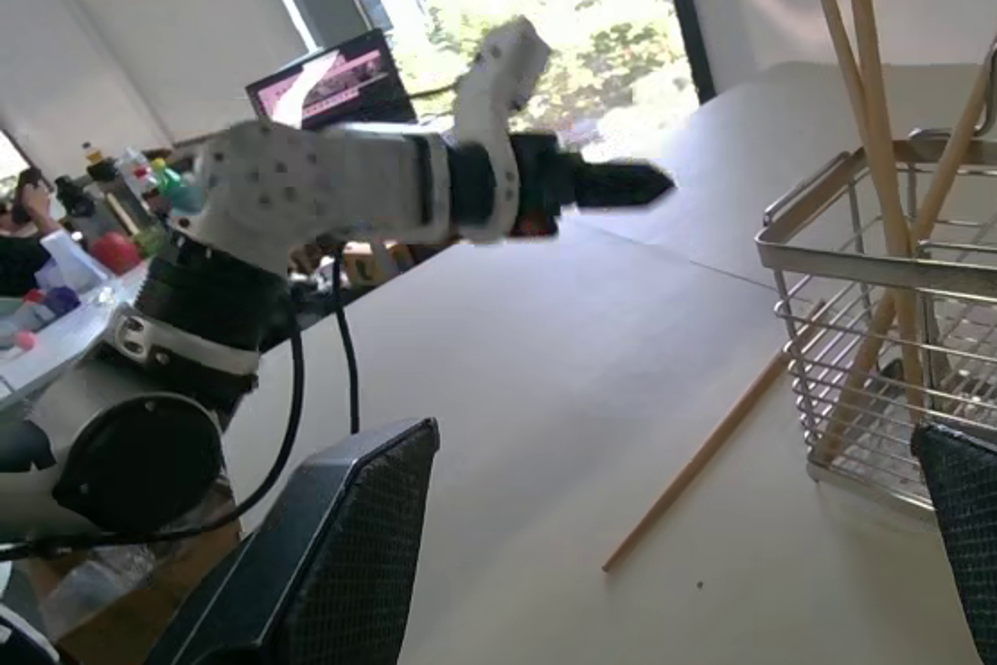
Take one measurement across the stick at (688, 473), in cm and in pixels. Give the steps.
True size ≈ 16.1 cm
Edge pixels: (606, 572), (824, 311)
Size in pixels = √((824 - 606)² + (572 - 311)²) = 340 px
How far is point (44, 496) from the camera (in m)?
0.28
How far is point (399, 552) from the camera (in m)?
0.08
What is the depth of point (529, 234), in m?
0.40
